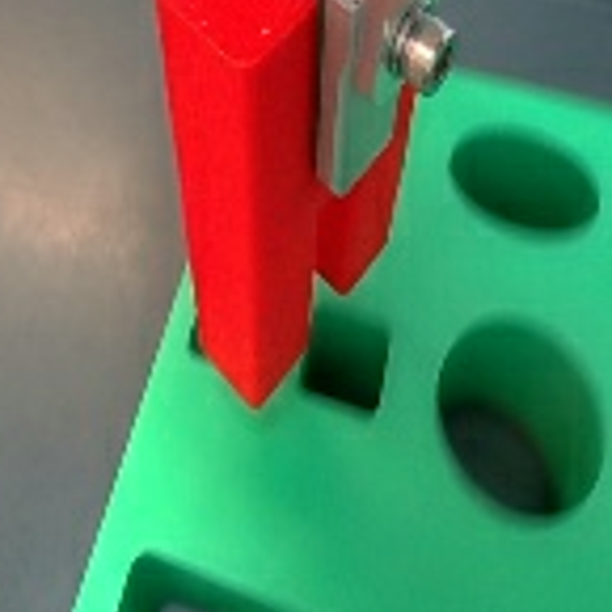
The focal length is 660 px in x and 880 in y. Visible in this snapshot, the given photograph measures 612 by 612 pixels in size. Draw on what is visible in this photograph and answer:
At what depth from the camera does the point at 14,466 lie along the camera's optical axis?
10.20 inches

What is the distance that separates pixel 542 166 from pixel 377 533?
5.45 inches

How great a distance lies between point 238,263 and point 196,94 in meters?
0.04

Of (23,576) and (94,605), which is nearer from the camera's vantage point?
(94,605)

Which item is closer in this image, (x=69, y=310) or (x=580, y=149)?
(x=580, y=149)

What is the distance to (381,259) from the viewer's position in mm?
242

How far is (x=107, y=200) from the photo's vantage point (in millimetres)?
310

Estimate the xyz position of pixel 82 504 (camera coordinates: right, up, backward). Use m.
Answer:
(-0.087, -0.057, -0.254)

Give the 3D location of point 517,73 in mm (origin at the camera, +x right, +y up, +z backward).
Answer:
(110, 92, -346)

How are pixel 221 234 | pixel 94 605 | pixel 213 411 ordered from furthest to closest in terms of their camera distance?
1. pixel 213 411
2. pixel 94 605
3. pixel 221 234

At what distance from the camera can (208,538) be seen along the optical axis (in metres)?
0.20

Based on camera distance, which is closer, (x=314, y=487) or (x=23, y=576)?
(x=314, y=487)

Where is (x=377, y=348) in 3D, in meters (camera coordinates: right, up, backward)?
(0.025, -0.011, -0.241)

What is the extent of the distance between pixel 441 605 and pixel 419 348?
6.2 cm

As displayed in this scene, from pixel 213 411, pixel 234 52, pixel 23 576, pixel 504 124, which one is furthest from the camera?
pixel 504 124

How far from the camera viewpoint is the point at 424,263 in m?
0.24

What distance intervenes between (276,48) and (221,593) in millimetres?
138

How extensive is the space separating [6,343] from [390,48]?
224 millimetres

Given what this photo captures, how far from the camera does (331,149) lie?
0.439 feet

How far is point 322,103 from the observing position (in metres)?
0.13

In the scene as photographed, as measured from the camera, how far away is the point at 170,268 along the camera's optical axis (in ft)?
0.97

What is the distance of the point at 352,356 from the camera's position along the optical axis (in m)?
0.25

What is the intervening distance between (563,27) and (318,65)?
0.28 metres
